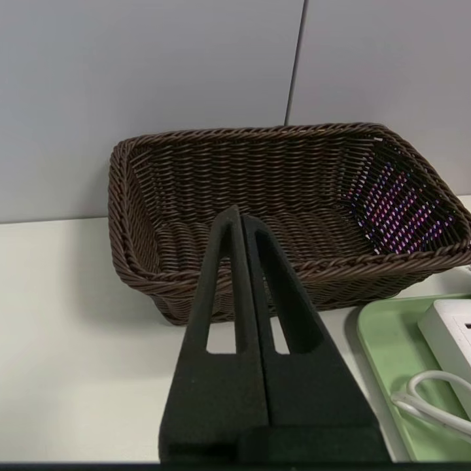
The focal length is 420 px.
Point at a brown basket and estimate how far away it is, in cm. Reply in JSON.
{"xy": [296, 195], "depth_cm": 48.2}
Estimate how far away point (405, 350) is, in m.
0.368
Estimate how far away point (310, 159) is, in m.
0.458
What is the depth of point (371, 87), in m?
0.425
